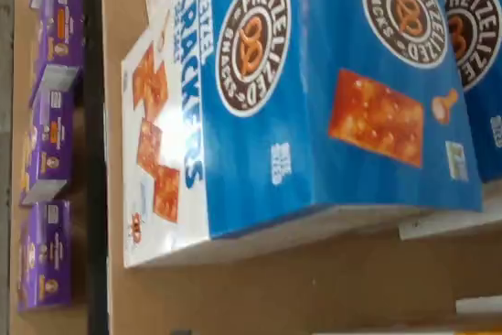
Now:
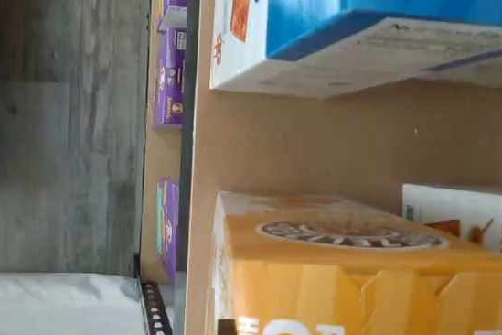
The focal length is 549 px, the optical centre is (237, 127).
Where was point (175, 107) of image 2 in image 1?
[48, 285]
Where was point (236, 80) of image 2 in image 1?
[163, 257]
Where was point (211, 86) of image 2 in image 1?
[126, 265]
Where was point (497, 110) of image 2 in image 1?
[375, 253]
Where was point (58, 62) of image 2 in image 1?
out of view
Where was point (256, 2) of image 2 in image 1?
[189, 188]
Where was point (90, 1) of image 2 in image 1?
out of view
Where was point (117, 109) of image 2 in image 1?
out of view
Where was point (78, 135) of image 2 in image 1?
out of view
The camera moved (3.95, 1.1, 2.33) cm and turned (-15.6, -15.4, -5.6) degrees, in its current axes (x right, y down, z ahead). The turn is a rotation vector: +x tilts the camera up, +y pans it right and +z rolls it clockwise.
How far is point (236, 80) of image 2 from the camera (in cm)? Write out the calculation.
Match in image 1: (163, 257)
Lens distortion: small
Without the rotation = (163, 257) rotated by (15.6, 15.4, 5.6) degrees = (307, 104)
Disparity in x = 307 − 236 = 71 px
Pixels from centre = 307 − 237 = 70 px
Depth = (focal length × move right − pixels from centre × move ahead) / disparity = (549 × 3.95 − 70 × 2.33) / 71 = (2168.55 − 163.1) / 71 = 2005.45 / 71 = 28.2 cm
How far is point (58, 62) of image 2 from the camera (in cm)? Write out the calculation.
Match in image 1: out of view, so can't triangulate
Estimated depth ≈ 101.1 cm
